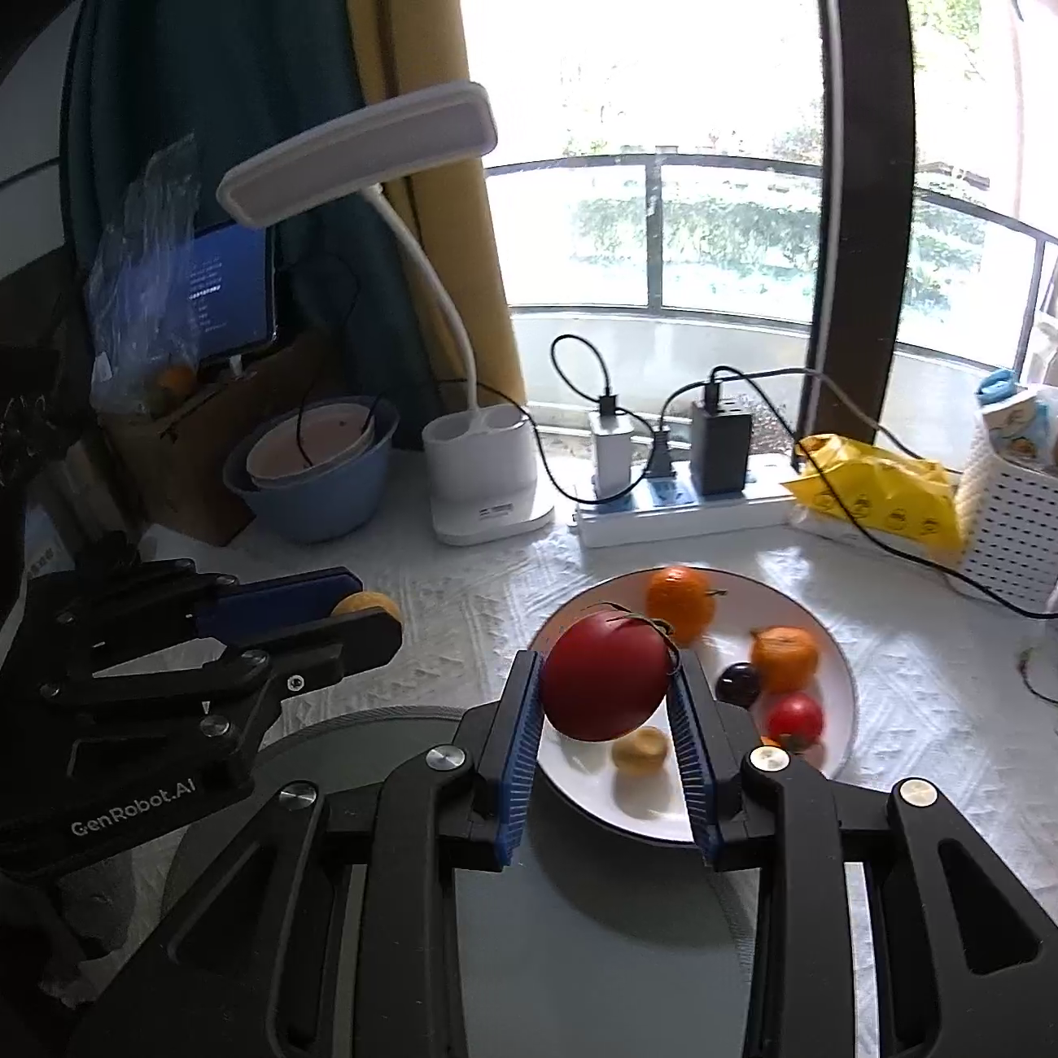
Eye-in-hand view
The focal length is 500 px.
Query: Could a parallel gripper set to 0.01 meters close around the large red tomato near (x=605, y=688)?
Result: No
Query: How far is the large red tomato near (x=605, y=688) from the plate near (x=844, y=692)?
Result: Roughly 18.6 centimeters
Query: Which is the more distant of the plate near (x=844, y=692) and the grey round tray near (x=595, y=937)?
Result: The plate
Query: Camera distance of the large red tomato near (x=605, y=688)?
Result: Roughly 10.6 centimeters
